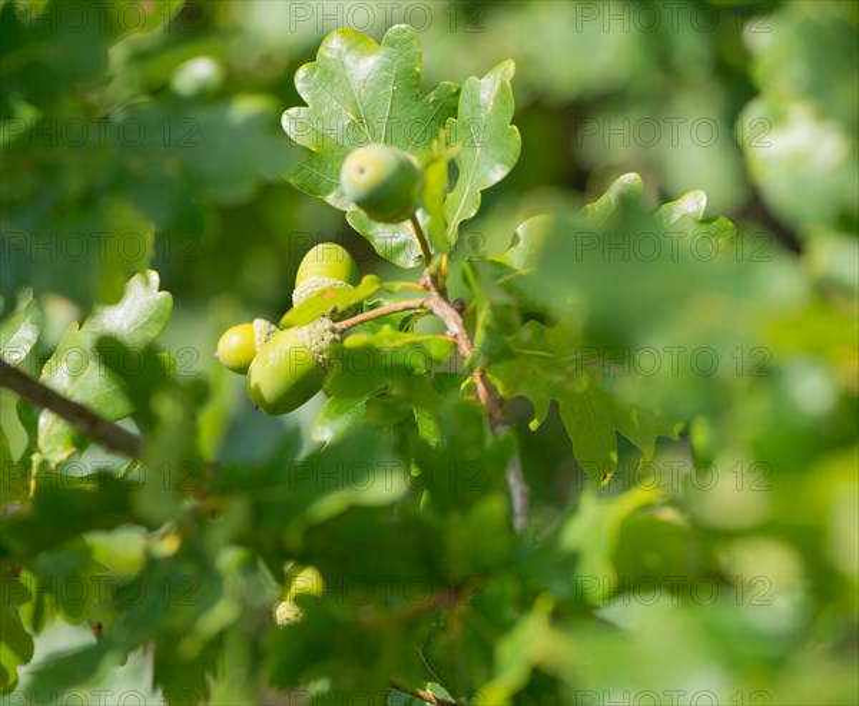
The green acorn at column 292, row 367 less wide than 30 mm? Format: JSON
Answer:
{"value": true}
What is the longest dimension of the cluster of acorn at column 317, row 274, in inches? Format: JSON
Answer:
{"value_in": 2.6}
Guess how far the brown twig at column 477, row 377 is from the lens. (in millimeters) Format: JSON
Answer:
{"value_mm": 415}
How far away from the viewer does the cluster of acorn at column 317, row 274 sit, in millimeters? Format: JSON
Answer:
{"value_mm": 456}
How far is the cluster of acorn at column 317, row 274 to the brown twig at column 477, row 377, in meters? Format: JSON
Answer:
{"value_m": 0.060}
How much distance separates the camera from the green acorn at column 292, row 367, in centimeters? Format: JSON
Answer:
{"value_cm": 43.1}
